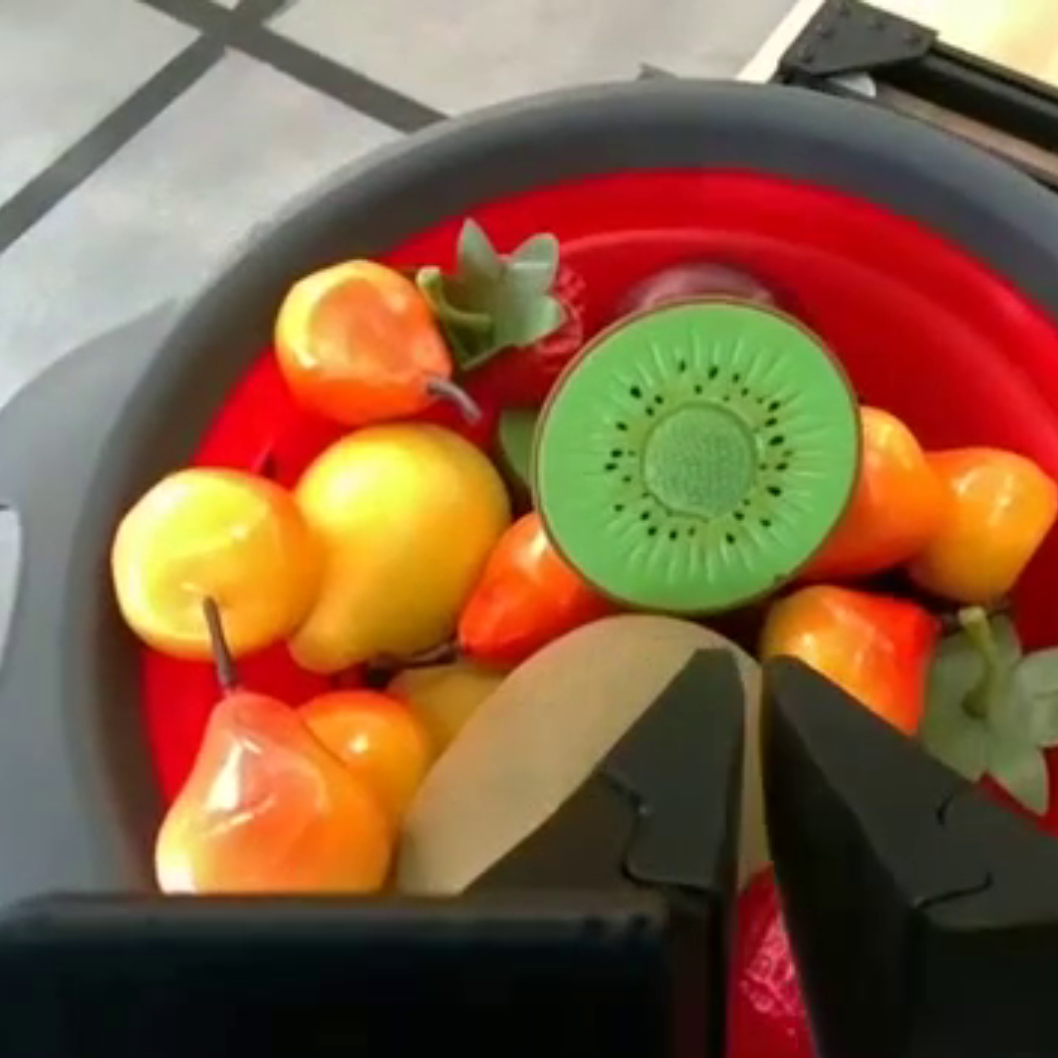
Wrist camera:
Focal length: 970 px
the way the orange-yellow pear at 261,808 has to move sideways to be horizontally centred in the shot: right.
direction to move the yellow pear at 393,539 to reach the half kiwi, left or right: right
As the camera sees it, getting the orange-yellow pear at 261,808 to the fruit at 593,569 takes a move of 43 mm right, 31 mm up and 22 mm forward.
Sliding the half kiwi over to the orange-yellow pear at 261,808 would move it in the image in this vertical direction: down.
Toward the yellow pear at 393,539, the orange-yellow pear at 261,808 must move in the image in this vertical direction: up.
